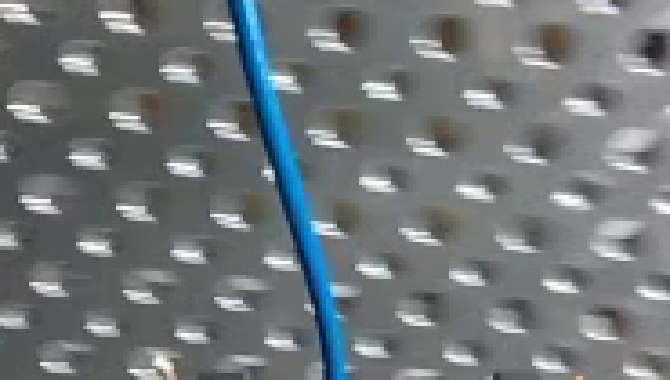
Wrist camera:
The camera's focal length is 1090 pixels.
The camera is separated from the point at (1,273) by 24.0 cm.
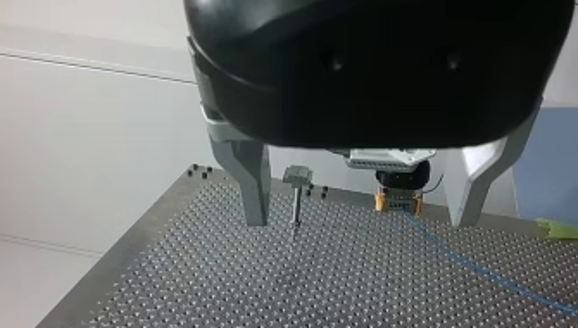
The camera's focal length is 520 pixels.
The camera is separated from the point at (402,214) by 97.3 cm.
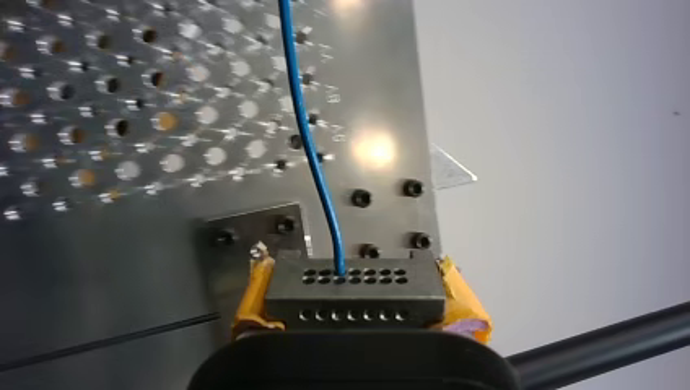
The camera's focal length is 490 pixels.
The camera is separated from the point at (651,350) by 35.8 cm.
